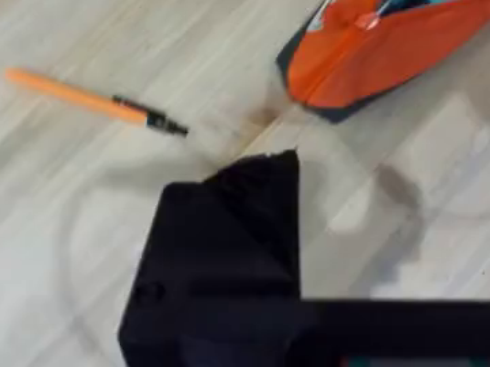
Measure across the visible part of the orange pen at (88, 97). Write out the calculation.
Physical size ≈ 14.5 cm
Edge pixels: (7, 70), (188, 130)
Apparent size = √((188 − 7)² + (130 − 70)²) = 191 px
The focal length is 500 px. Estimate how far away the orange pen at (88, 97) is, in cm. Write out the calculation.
Distance from the camera = focal length × physical size / apparent size = 500 × 14.5 / 191 = 38.0 cm
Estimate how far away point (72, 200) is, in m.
0.379
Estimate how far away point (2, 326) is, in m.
0.358
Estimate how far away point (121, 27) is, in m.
0.405
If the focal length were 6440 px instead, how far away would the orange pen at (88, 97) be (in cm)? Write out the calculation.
Distance from the camera = focal length × physical size / apparent size = 6440 × 14.5 / 191 = 488.9 cm
